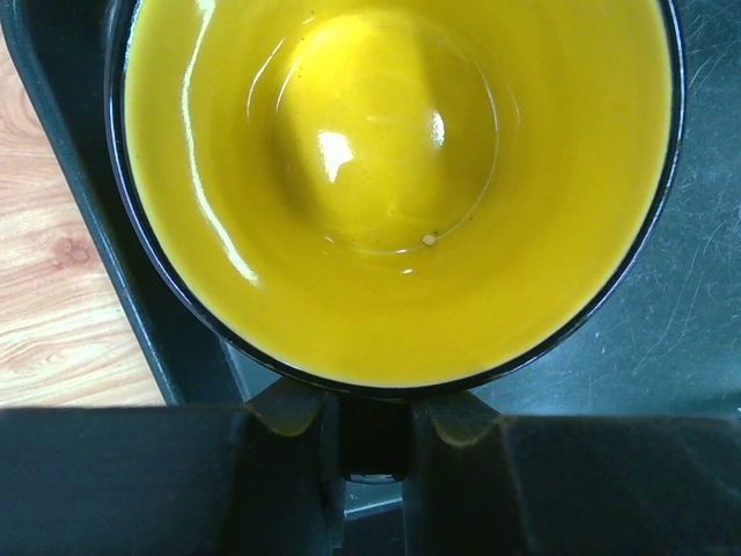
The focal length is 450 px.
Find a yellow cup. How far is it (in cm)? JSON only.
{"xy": [395, 194], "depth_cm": 14.1}
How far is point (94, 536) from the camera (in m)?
0.029
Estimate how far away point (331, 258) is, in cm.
13.0
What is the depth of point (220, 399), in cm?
16.3
